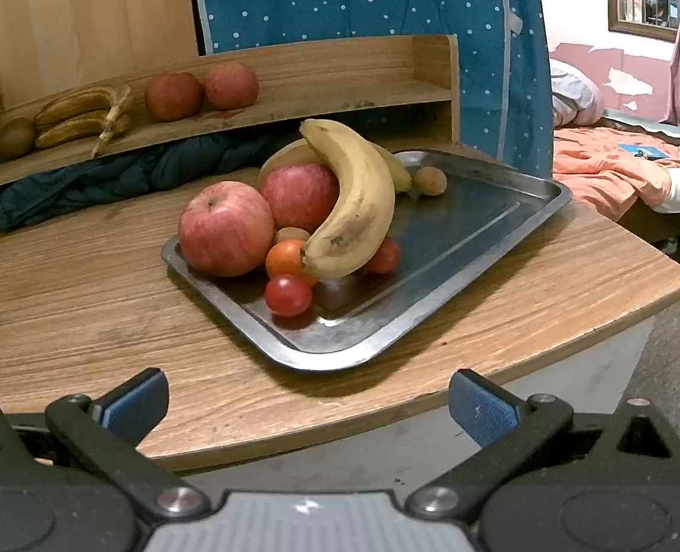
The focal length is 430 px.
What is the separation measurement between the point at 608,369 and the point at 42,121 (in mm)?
620

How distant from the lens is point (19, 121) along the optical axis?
0.417 m

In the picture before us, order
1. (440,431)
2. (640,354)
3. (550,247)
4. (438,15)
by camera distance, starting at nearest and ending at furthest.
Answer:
(440,431), (640,354), (550,247), (438,15)

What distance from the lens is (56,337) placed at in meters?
0.237

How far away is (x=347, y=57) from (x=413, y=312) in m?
0.448

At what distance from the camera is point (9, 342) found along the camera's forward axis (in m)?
0.232

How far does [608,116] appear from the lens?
1938 millimetres

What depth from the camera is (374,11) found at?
52.6cm

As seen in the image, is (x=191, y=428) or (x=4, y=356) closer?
(x=191, y=428)

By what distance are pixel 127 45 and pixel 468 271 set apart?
0.505m

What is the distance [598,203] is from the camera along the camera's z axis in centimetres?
111.4

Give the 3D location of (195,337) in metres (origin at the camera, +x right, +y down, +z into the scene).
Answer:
(-0.080, 0.035, 0.235)

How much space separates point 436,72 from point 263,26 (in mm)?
236

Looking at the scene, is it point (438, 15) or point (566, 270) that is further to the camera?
point (438, 15)

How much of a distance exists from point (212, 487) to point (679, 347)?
55.42 inches

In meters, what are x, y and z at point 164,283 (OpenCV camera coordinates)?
(-0.121, 0.005, 0.287)

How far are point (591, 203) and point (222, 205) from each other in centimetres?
117.9

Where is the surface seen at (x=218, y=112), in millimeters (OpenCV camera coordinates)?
(-139, -191, 470)

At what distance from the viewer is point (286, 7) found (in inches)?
19.73

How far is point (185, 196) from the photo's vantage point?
1.417 ft

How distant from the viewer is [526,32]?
522 mm

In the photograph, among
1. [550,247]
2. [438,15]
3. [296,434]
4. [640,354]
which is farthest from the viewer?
[438,15]

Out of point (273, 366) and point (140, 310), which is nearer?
point (273, 366)
